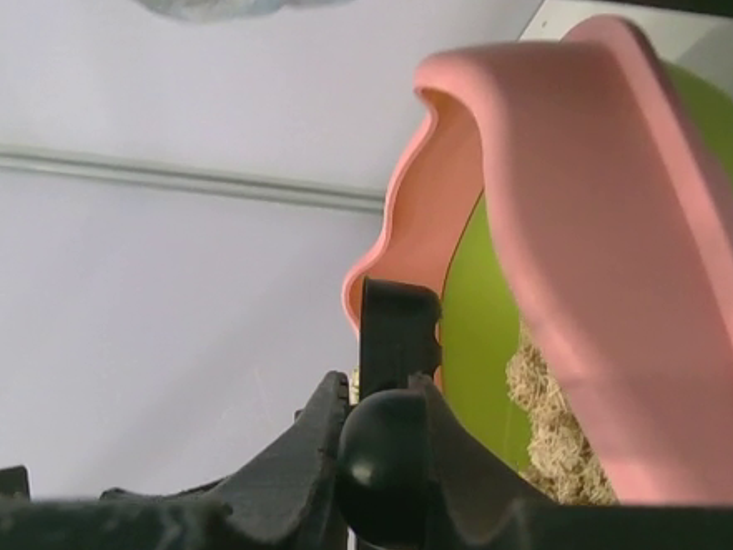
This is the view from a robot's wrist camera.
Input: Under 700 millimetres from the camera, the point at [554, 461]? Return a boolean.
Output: True
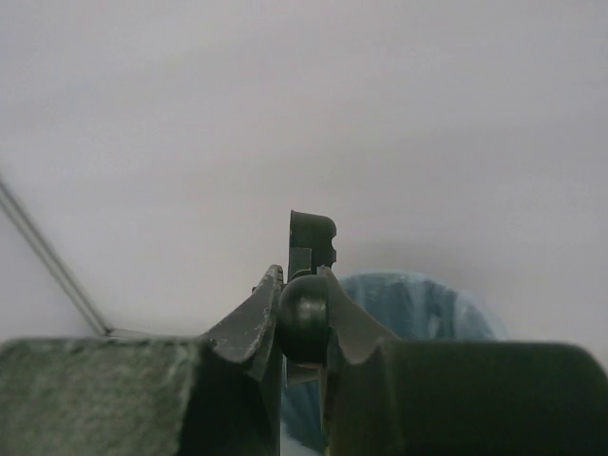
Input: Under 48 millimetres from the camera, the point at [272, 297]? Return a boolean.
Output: False
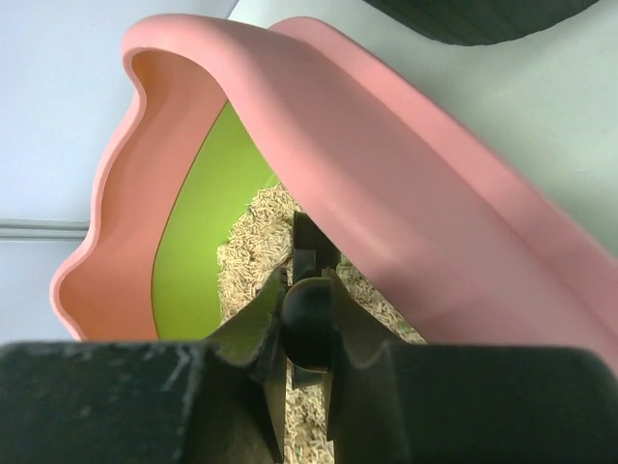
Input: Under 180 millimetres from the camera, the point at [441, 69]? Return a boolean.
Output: False
